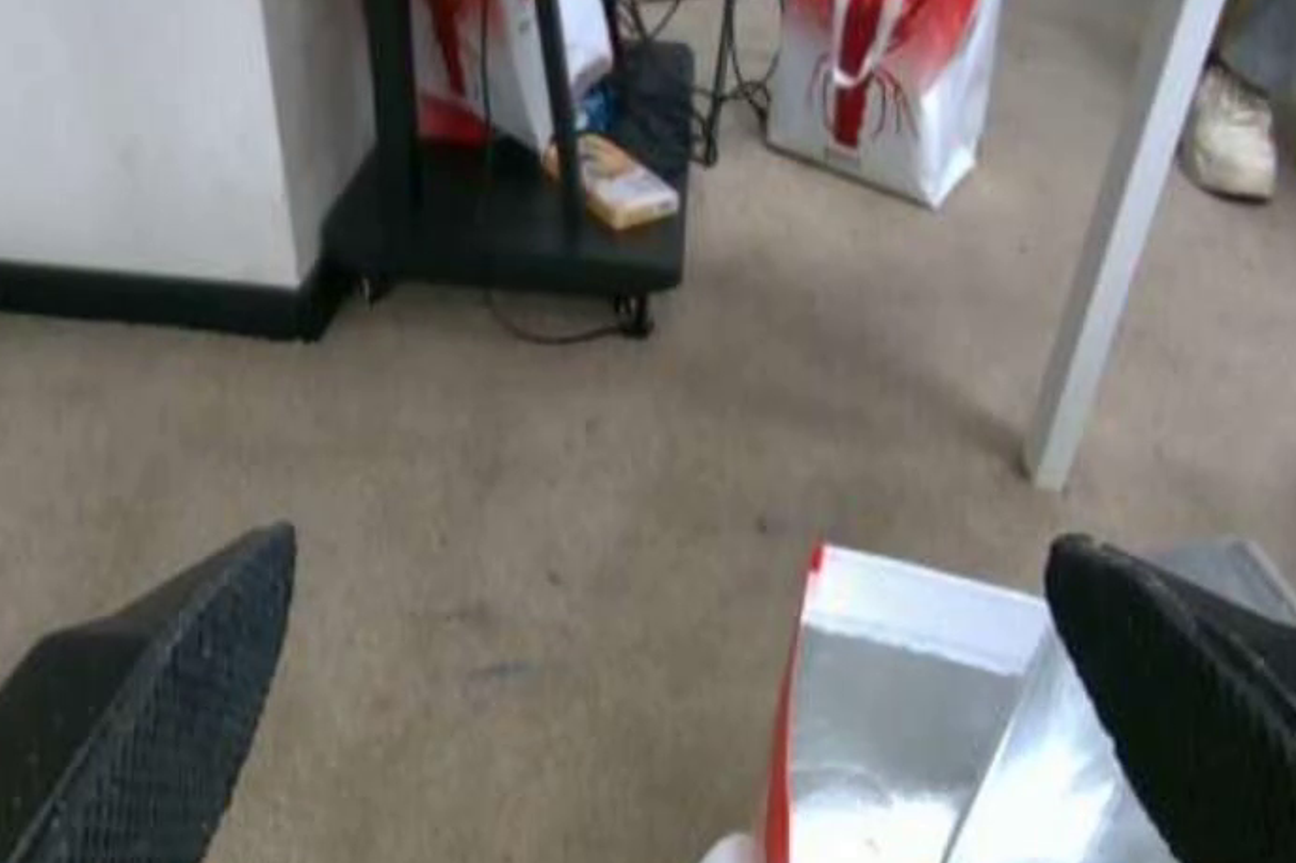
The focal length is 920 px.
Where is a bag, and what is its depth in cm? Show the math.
Position in the image: (878, 93)
Endpoints: (784, 20), (993, 51)
Apparent size = sqrt((993 - 784)^2 + (51 - 20)^2) = 211 px
Actual size: about 30.6 cm
Depth = focal length * actual size / apparent size = 920 * 30.6 / 211 = 133.4 cm
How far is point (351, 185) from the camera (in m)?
1.125
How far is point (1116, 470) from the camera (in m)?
0.937
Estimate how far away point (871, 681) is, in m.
0.367
